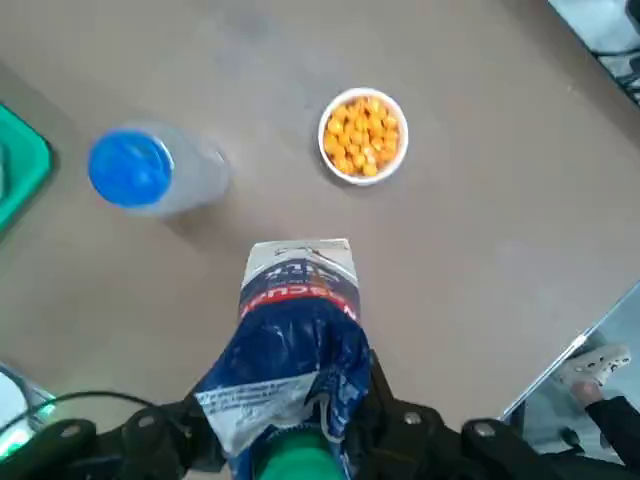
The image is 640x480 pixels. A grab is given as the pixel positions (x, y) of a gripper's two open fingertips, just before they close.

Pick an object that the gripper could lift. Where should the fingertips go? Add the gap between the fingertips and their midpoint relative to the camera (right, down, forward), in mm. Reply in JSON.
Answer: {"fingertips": [[144, 118], [149, 222]], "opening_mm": 90, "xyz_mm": [-155, -64, 338]}

